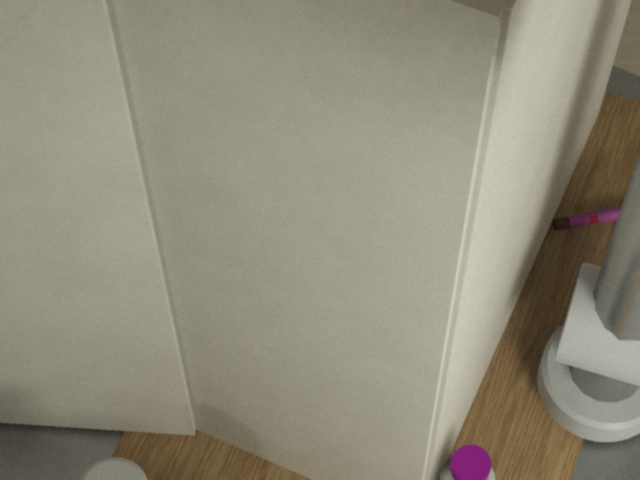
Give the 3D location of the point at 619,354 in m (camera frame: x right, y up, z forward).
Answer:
(0.228, -0.087, 1.080)

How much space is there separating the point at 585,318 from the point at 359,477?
0.216 metres

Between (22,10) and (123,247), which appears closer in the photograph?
(22,10)

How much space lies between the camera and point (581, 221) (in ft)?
4.203

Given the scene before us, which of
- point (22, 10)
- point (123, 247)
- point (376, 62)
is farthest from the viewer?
point (123, 247)

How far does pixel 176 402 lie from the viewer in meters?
1.128

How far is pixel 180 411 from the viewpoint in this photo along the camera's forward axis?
114.4 centimetres

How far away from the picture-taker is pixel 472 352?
102.3 centimetres

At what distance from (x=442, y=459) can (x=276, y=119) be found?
478 millimetres

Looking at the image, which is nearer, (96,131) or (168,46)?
(168,46)

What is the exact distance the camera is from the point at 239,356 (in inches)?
40.07

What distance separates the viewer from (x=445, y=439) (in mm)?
1083

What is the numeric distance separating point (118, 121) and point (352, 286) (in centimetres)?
17.3

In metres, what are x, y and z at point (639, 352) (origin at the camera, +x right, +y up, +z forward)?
(0.242, -0.085, 1.075)

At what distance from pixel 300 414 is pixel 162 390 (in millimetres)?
120

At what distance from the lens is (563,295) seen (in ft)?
4.115

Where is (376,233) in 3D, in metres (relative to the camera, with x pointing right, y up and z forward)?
(0.031, 0.004, 0.783)

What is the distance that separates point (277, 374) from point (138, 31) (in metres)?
0.364

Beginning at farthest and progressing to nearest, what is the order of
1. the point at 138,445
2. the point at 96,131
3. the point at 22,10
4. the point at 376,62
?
the point at 138,445 → the point at 96,131 → the point at 22,10 → the point at 376,62

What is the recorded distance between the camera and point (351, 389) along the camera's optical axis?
0.979m

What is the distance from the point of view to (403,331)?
2.852ft

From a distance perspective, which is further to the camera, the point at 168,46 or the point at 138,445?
the point at 138,445

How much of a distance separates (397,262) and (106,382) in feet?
1.253
